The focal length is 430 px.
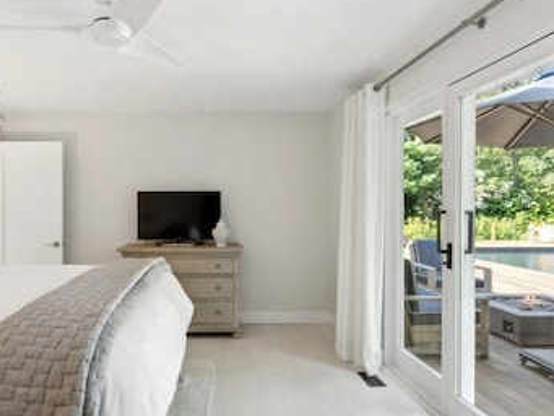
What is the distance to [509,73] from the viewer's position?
2181 mm

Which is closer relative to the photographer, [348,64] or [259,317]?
[348,64]

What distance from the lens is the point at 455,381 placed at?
102 inches

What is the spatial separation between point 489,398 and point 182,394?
1.79 meters

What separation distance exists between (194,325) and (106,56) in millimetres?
2643

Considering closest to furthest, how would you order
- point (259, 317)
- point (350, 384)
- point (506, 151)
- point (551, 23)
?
point (551, 23) < point (506, 151) < point (350, 384) < point (259, 317)

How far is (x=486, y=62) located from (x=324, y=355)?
8.44 ft

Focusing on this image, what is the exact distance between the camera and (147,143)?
4.57m

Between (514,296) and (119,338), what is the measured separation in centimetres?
194

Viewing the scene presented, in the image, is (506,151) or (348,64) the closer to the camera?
(506,151)

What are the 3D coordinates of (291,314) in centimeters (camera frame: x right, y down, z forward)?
(12, 118, 479)

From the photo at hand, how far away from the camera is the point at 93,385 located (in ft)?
3.74

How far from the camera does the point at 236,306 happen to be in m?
4.24

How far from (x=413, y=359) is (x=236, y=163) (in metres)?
2.59

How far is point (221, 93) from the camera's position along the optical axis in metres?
3.87

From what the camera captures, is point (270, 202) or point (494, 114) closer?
point (494, 114)

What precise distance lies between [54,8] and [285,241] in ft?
10.9

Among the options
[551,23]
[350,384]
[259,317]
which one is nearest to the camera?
[551,23]

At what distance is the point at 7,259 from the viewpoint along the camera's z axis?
13.2 ft

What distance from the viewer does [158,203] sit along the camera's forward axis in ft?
14.7

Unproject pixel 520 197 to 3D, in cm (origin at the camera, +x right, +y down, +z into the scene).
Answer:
(113, -5, 222)

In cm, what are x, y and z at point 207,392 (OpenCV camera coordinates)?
(-49, 124, 283)

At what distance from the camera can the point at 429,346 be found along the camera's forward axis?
316 centimetres
